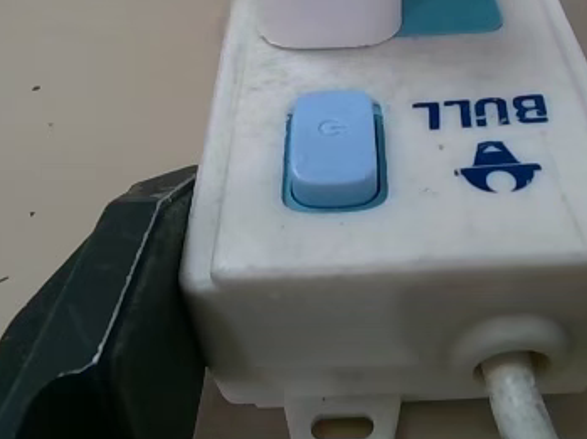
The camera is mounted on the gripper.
### How wide is the switch from the gripper's point of view (millimetres)? Number only.
11

